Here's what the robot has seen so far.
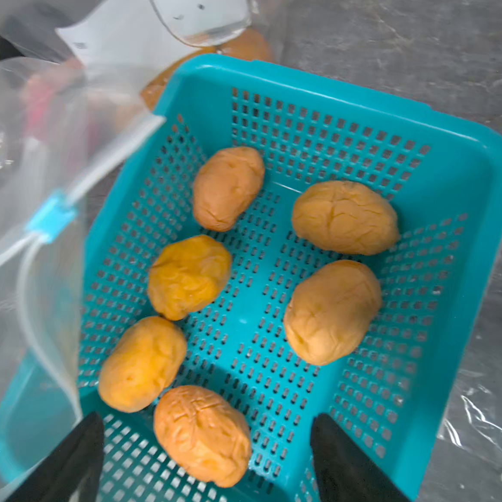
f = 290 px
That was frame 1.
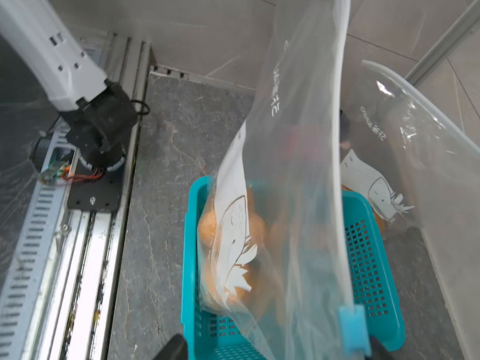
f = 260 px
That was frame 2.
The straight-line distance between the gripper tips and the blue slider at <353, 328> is three centimetres.
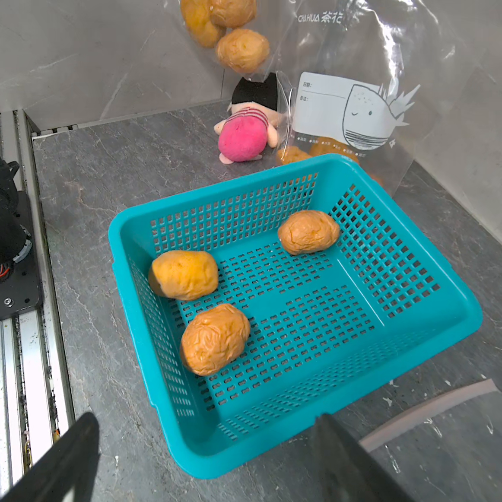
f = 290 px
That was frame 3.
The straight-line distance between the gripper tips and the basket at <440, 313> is thirty-five centimetres.
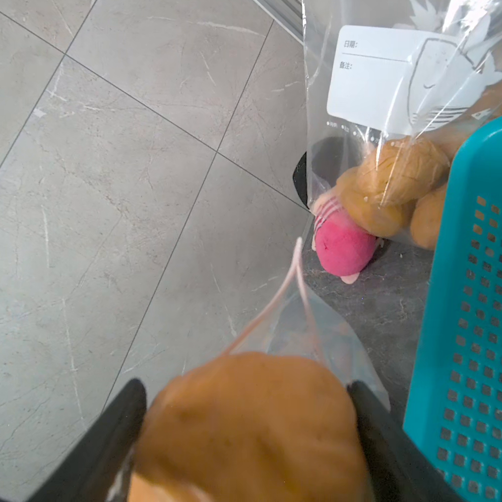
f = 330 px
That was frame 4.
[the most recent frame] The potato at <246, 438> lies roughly three centimetres from the fingertips.
